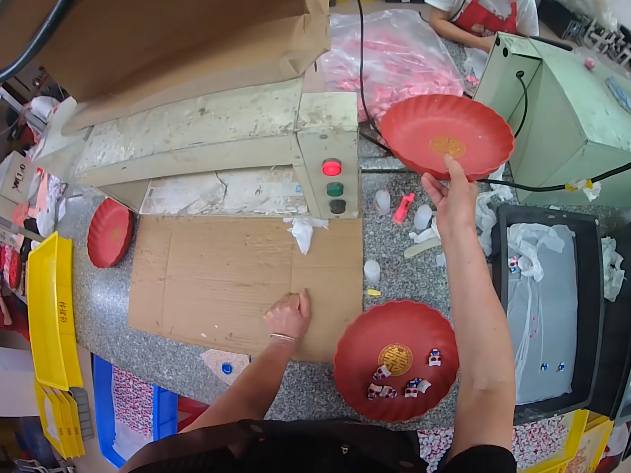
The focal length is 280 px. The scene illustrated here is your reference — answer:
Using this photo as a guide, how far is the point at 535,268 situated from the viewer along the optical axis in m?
0.453

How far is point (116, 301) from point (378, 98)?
0.957m

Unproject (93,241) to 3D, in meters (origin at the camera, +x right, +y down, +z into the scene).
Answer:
(-0.772, 0.028, 0.723)

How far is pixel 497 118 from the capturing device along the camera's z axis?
40.2 cm

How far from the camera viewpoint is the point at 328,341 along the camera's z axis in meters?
0.537

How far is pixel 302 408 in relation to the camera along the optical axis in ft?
1.700

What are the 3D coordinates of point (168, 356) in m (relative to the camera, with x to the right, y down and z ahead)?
(-0.395, 0.323, 0.606)

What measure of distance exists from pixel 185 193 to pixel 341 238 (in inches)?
17.50

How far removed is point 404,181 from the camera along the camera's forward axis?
0.612m

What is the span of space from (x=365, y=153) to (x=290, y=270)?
1.099 ft

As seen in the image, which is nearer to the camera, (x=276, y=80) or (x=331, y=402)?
(x=276, y=80)

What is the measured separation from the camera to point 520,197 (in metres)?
0.535

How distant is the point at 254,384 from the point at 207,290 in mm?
331

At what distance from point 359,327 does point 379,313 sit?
4.8 centimetres

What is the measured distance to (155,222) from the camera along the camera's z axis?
2.312ft

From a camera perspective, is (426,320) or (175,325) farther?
(175,325)

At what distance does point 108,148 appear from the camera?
0.441m

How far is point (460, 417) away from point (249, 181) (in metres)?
0.642

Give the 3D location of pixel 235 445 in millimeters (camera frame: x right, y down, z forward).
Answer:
(-86, 220, 217)

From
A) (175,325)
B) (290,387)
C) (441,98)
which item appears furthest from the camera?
(175,325)

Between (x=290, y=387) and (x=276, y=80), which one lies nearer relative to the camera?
(x=276, y=80)

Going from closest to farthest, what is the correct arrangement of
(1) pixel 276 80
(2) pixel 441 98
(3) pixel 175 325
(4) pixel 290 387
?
(1) pixel 276 80 < (2) pixel 441 98 < (4) pixel 290 387 < (3) pixel 175 325

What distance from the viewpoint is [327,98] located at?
1.164ft
